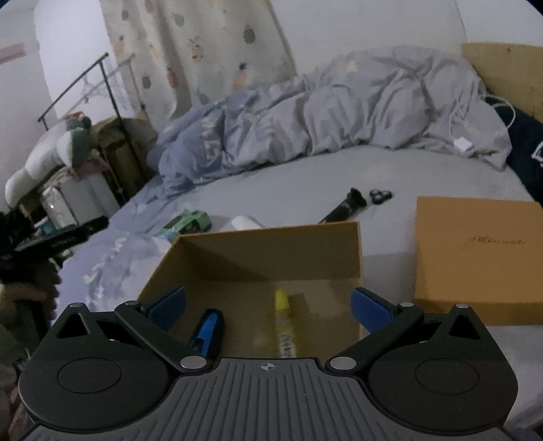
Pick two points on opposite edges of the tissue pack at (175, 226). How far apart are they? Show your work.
Physical size ≈ 13.4 cm
Endpoints: (157, 233), (209, 216)
Apparent size = sqrt((209 - 157)^2 + (233 - 216)^2) = 55 px
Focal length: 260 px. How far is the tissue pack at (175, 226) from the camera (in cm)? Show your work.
Distance from the camera = focal length * physical size / apparent size = 260 * 13.4 / 55 = 63.3 cm
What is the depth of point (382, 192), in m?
0.528
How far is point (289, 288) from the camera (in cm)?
38.7
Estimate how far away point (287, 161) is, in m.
0.850
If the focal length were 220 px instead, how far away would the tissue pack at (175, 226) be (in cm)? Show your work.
Distance from the camera = focal length * physical size / apparent size = 220 * 13.4 / 55 = 53.6 cm
